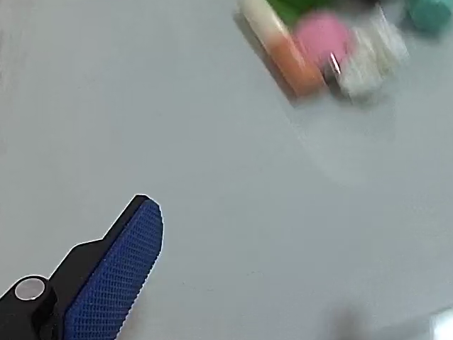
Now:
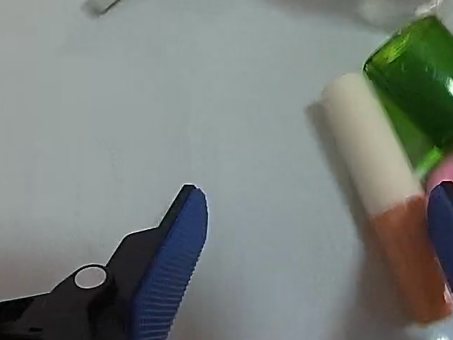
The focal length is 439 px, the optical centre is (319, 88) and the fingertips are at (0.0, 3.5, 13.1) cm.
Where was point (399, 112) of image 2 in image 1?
[278, 3]
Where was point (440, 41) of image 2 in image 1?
out of view
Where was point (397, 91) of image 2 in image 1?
out of view
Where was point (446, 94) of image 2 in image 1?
out of view
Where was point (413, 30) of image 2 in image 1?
out of view
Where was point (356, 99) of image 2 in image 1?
[253, 0]
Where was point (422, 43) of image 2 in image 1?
out of view
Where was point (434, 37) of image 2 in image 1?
out of view
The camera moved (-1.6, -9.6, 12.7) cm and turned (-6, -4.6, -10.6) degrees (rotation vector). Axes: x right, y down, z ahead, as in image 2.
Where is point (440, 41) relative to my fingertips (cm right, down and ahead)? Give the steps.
In image 1: out of view, so can't triangulate
Depth by eye ≈ 14.2 cm
Right of the camera ≈ 4.1 cm
Down from the camera ≈ -1.6 cm
Offset = (right, down, depth) - fingertips = (4.1, -1.6, 14.2) - (0.0, 3.5, 13.1) = (4.1, -5.1, 1.1) cm
Would the fingertips close on that exact spot? no
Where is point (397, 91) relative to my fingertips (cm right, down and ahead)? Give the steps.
In image 1: out of view, so can't triangulate
Depth by eye ≈ 14.0 cm
Right of the camera = (x - centre x) × depth / focal length = (397 - 319) × 14.0 / 439 = 2.5 cm
Down from the camera = (y - centre y) × depth / focal length = (91 - 88) × 14.0 / 439 = 0.1 cm
Offset = (right, down, depth) - fingertips = (2.5, 0.1, 14.0) - (0.0, 3.5, 13.1) = (2.5, -3.4, 0.9) cm
Would the fingertips close on that exact spot? no
